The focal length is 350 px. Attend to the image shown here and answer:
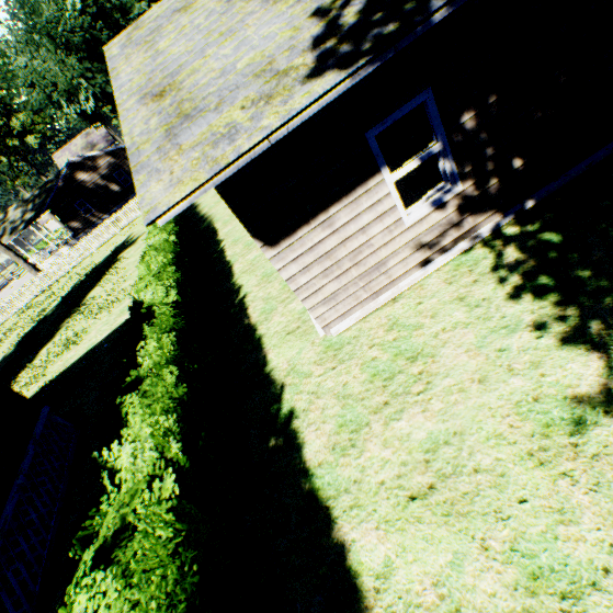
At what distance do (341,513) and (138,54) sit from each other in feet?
26.4

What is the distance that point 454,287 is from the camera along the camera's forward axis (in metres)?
5.69

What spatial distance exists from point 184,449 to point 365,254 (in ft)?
12.7

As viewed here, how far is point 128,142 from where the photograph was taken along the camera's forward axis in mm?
4560

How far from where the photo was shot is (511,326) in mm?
4685

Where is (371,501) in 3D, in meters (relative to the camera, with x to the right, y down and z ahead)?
(0.76, 2.29, 4.08)

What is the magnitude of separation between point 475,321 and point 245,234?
378 inches

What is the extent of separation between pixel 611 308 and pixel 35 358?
20.7 meters

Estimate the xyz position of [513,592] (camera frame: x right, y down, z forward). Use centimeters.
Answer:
(176, 243, 296)

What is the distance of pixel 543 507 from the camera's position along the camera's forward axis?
10.6 ft

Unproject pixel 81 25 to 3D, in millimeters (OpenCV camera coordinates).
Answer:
(-18435, -22973, 28976)

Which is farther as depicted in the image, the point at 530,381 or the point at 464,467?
the point at 530,381

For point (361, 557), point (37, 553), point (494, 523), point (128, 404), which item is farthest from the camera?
point (37, 553)

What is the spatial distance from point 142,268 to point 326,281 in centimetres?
622

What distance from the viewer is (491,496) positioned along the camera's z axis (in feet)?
11.5

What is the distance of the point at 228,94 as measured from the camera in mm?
4010

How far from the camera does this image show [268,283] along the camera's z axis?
924 cm

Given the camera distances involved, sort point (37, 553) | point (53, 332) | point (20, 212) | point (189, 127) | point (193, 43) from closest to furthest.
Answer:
1. point (189, 127)
2. point (193, 43)
3. point (37, 553)
4. point (53, 332)
5. point (20, 212)

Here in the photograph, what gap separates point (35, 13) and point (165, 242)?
108 ft

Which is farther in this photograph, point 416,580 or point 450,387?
point 450,387

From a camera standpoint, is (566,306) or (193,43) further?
(193,43)

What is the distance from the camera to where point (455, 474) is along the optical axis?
150 inches

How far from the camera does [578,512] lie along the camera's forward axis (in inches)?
122
